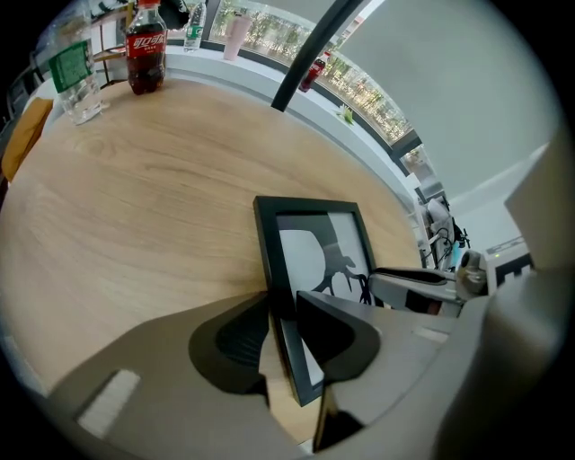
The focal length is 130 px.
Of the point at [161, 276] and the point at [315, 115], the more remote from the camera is the point at [315, 115].
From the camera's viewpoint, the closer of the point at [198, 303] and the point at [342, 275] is the point at [198, 303].
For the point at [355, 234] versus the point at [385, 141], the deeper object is the point at [385, 141].
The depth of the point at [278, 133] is 180 millimetres.
